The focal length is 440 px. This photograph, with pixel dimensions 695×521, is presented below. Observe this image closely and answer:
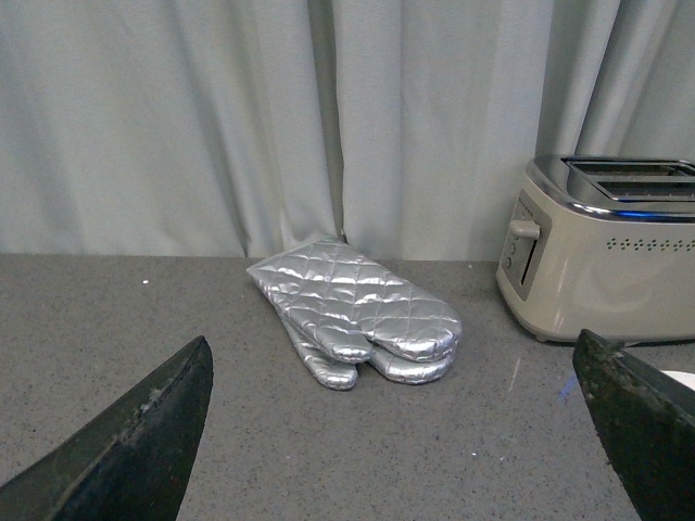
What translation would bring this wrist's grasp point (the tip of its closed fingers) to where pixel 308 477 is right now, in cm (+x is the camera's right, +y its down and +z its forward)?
(-4.3, 16.2, 26.9)

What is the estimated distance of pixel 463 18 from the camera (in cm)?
49.8

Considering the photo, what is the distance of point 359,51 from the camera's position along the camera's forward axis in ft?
1.635

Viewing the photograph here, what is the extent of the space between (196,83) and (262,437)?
430 millimetres

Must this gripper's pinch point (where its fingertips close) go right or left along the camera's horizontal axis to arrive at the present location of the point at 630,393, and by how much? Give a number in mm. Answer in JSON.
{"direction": "right", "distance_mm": 43}

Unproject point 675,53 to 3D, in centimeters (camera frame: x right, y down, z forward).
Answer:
(41.7, -27.0, 54.5)

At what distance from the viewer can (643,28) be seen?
1.661ft

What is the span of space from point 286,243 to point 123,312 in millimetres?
243

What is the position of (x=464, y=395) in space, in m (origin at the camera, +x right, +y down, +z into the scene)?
(0.122, 0.134, 0.451)

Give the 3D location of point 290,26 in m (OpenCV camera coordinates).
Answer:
(-0.064, -0.274, 0.490)

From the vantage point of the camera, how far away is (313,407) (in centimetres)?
43.5

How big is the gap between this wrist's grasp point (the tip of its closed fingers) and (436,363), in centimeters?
37.8

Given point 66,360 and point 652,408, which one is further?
point 66,360

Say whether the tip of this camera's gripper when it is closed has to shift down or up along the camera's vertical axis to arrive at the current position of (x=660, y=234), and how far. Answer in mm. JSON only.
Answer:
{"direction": "up", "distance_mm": 50}

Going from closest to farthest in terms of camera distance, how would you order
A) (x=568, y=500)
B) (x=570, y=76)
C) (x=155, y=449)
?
1. (x=155, y=449)
2. (x=568, y=500)
3. (x=570, y=76)

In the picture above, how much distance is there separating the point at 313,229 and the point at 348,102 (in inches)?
7.63

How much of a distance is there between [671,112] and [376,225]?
42.6cm

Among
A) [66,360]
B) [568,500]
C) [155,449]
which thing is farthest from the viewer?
[66,360]

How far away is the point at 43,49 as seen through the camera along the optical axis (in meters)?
0.517

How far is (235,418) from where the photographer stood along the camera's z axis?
421mm

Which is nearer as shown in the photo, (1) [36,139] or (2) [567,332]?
(2) [567,332]

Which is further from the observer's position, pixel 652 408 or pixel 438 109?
pixel 438 109

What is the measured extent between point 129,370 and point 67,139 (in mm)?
334

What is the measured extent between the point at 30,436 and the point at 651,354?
2.184 feet

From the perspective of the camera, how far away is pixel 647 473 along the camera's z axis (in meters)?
0.078

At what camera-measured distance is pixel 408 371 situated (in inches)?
17.95

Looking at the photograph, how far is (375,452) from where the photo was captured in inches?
15.43
